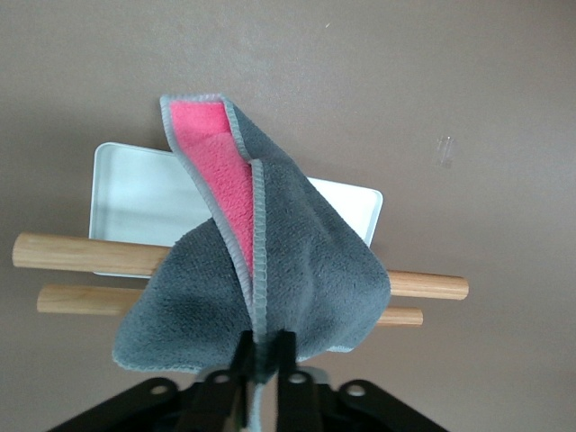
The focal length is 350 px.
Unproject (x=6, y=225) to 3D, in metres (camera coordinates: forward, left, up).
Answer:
(0.252, 0.207, -0.004)

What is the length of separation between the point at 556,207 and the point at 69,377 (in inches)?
20.89

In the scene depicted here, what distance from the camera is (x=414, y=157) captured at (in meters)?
0.328

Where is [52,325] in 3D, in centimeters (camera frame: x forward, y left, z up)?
(28.3, 19.5, -8.6)

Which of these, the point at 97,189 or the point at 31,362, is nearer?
the point at 97,189

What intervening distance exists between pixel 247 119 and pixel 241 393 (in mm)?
189

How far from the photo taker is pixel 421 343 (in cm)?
40.5

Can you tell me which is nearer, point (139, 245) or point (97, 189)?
point (139, 245)

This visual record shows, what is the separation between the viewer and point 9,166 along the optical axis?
0.241 m

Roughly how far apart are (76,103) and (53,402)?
0.839 feet

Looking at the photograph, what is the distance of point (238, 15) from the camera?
0.252 metres

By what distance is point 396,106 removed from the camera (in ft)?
1.009

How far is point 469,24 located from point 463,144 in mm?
105

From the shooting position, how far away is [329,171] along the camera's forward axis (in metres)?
0.309

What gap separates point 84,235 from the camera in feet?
0.878

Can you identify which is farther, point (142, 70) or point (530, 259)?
point (530, 259)

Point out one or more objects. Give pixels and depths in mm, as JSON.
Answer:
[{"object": "cloth", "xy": [271, 288], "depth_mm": 150}]

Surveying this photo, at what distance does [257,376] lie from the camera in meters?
0.142
